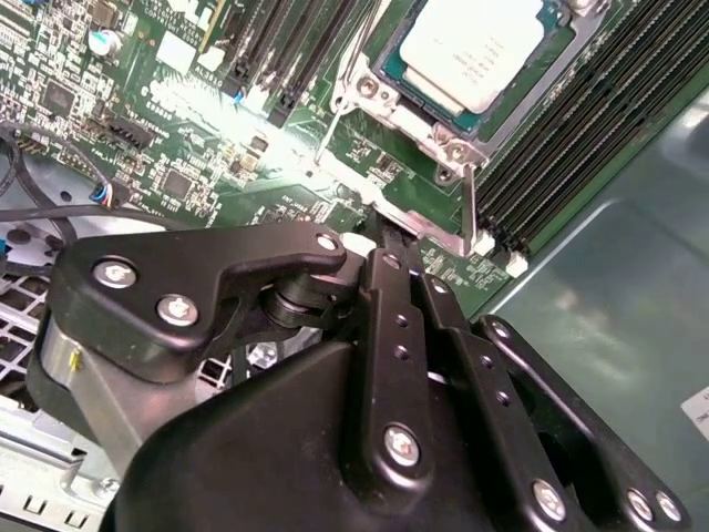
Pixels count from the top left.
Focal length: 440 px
distance camera to the spot at pixel <301, 169> - 19.9 centimetres
the spot at pixel <581, 20> camera depth - 16.4 centimetres
which farther the spot at pixel <260, 52> or the spot at pixel <73, 408> - The spot at pixel <260, 52>
front-most of the spot at pixel <115, 416>, the spot at pixel <638, 337> - The spot at pixel <115, 416>
camera range to the spot at pixel <315, 397> - 7.6 centimetres
